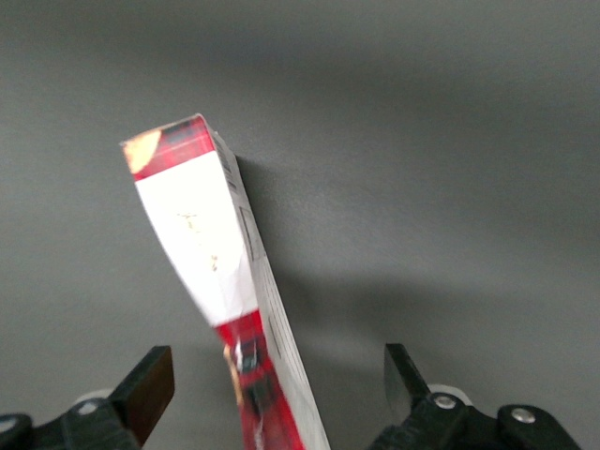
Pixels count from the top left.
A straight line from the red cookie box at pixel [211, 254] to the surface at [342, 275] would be 0.116 metres long.
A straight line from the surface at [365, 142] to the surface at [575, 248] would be 0.155 metres long.
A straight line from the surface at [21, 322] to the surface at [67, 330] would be 0.035 metres long.
